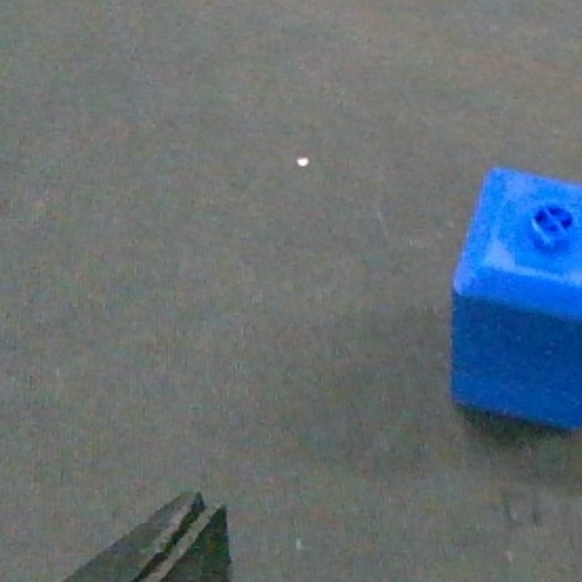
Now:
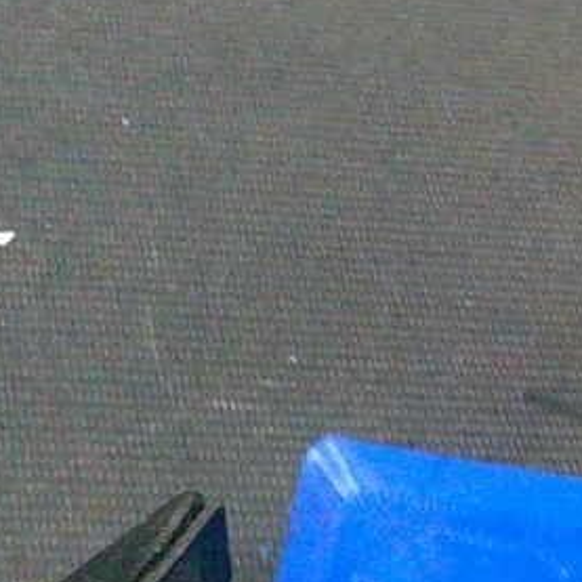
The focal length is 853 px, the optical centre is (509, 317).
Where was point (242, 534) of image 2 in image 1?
[433, 301]
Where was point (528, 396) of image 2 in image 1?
hidden
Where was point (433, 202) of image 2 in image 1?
[534, 165]
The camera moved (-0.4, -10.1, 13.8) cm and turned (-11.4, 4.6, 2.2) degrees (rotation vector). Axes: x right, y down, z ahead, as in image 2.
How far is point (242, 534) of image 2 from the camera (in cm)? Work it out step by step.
In image 1: (433, 301)
Lens distortion: small
Corrected for the turn = (433, 301) rotated by (11.4, -4.6, -2.2) degrees = (357, 132)
Shift in y = 132 − 534 = -402 px
Pixels from centre = 132 − 317 = -185 px
Depth = (focal length × move down − pixels from centre × move ahead) / shift = (853 × (-10.1) − (-185) × 13.8) / (-402) = (-8615.3 − (-2553)) / (-402) = -6062.3 / (-402) = 15.1 cm
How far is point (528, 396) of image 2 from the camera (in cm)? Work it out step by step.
In image 1: hidden, so can't triangulate
Depth by eye ≈ 16.6 cm
